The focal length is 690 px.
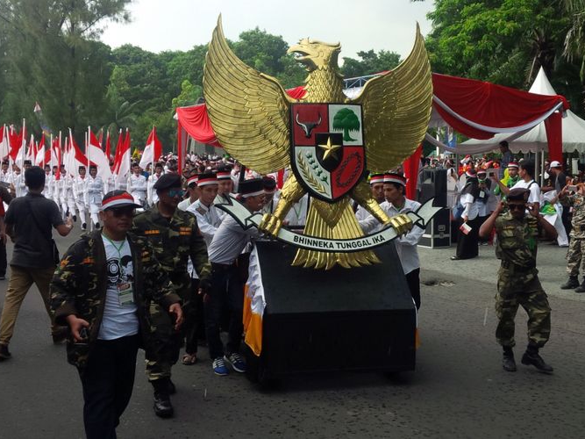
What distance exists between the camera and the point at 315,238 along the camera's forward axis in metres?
5.53

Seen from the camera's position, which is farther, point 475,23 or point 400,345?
point 475,23

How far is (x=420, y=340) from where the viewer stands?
7.12 metres

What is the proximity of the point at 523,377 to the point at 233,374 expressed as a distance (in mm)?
2507

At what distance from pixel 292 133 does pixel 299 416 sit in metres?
2.35

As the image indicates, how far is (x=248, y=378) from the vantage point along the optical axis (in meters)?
5.90

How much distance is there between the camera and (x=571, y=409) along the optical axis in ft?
16.8

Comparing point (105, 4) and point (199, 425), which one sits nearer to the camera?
point (199, 425)

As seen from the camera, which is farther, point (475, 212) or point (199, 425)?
point (475, 212)

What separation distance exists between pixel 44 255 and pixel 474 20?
20793 millimetres

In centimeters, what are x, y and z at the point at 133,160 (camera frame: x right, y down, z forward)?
(-597, -223, 2579)

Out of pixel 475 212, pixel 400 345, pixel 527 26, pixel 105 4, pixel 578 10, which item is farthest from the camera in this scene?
pixel 105 4

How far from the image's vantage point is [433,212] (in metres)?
5.78

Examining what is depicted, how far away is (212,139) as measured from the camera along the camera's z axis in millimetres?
13388

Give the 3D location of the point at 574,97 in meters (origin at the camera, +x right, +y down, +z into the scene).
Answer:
(10.47, -4.54, 25.44)

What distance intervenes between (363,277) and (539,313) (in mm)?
1575

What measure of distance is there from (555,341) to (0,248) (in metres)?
6.55

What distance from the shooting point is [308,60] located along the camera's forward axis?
6.20 m

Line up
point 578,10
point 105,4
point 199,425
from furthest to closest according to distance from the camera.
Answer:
1. point 105,4
2. point 578,10
3. point 199,425

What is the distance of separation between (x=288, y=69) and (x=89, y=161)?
54407mm

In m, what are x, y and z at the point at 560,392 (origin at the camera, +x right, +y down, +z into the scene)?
(2.16, 1.39, 5.53)

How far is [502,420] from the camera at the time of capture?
490cm

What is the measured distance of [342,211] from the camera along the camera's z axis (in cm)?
603
